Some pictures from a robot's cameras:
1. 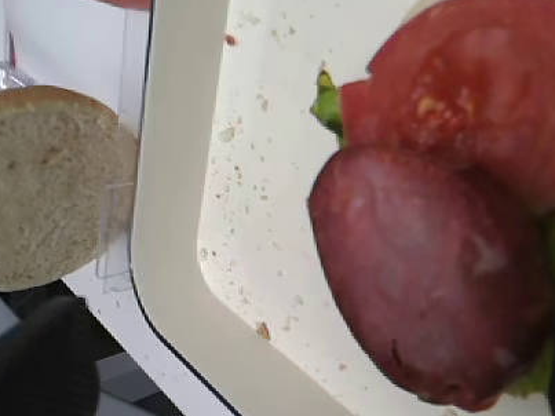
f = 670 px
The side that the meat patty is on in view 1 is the right.
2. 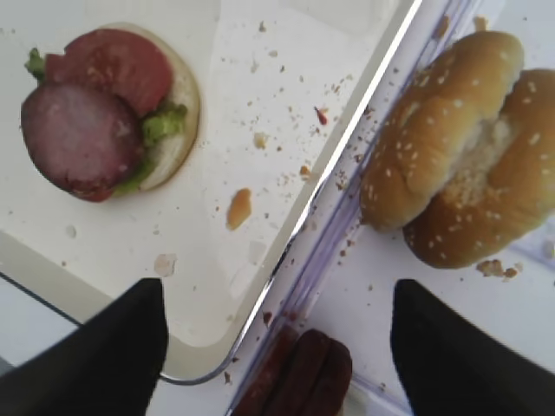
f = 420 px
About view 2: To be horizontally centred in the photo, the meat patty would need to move right.
